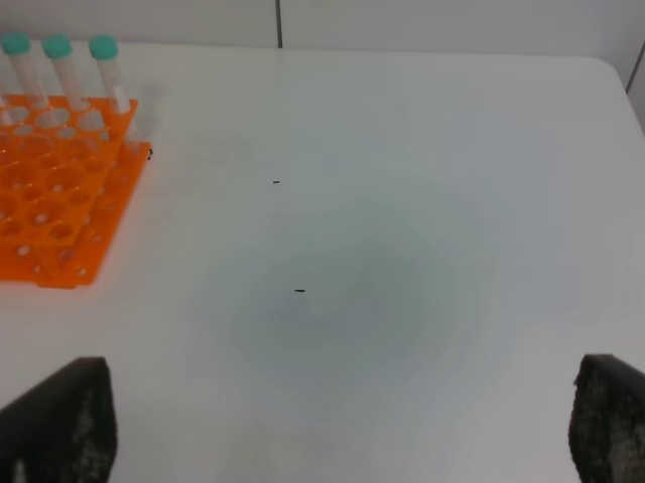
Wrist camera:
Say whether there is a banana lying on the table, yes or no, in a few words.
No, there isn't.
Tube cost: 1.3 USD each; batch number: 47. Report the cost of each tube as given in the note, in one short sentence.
Each tube costs 1.3 USD.
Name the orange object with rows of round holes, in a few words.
A test tube rack.
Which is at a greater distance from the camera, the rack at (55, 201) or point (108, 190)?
Point (108, 190), by depth.
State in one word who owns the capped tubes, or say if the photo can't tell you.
Unknown
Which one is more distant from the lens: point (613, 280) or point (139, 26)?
point (139, 26)
